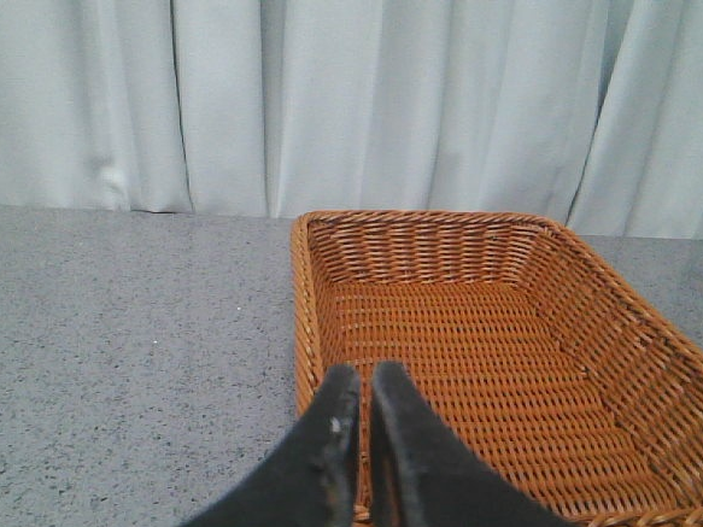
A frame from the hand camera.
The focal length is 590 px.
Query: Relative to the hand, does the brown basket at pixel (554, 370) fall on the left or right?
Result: right
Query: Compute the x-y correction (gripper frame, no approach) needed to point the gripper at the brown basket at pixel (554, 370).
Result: 139 millimetres to the right, then 147 millimetres down
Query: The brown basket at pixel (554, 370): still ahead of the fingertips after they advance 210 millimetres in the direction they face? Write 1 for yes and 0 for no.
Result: 1
